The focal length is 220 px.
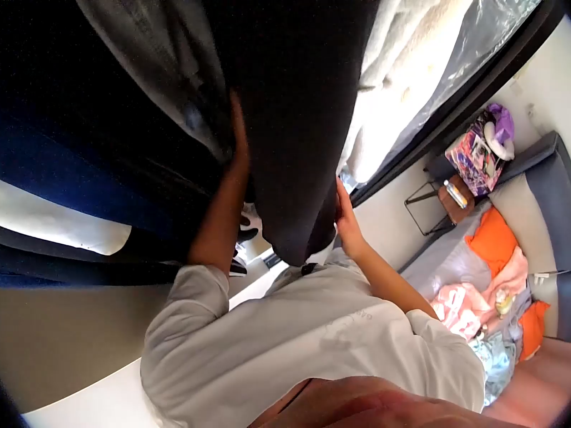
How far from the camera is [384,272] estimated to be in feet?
1.35

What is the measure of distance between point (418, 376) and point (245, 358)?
0.680 ft

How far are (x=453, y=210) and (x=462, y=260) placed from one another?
0.32 m

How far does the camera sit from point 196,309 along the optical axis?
278 mm

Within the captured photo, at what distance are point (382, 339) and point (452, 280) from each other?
115.8 cm

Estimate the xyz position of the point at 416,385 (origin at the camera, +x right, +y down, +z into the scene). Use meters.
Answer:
(0.146, 0.196, 0.158)

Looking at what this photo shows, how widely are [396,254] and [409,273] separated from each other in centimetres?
28.9

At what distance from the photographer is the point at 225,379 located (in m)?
0.18

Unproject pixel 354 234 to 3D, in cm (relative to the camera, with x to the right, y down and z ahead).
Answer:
(12.8, 3.9, 39.7)

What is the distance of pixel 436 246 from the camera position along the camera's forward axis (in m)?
1.15

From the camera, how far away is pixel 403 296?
390mm

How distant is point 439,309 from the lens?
91.2cm

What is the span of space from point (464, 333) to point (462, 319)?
15.9cm

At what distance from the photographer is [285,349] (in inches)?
8.94

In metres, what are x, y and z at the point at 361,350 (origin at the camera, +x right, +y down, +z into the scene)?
(0.094, 0.173, 0.227)

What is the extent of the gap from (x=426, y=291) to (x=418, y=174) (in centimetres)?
95.4

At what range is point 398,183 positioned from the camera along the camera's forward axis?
1533 mm

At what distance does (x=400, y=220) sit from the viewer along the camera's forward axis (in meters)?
1.50
